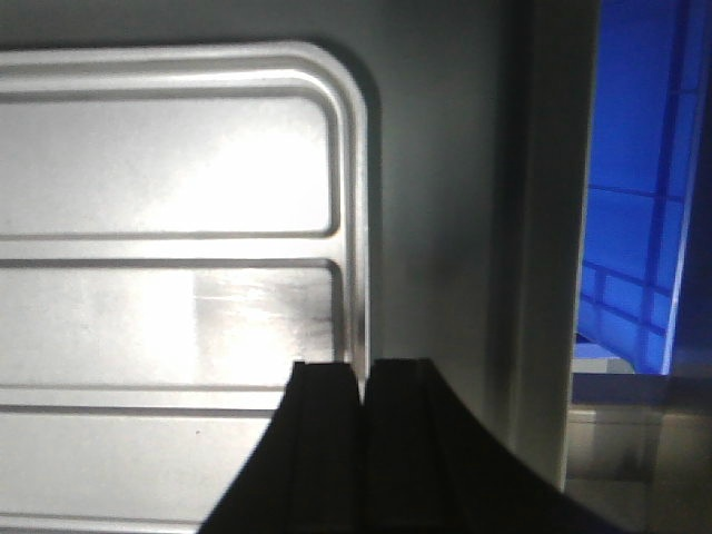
point x=186, y=399 depth (from camera)	17 cm
point x=308, y=130 camera distance	14 cm
point x=574, y=278 depth value	15 cm
point x=115, y=391 distance to camera	17 cm
camera depth of point x=458, y=79	14 cm
point-to-point distance point x=458, y=79–point x=308, y=130	4 cm
camera depth of point x=386, y=205	15 cm
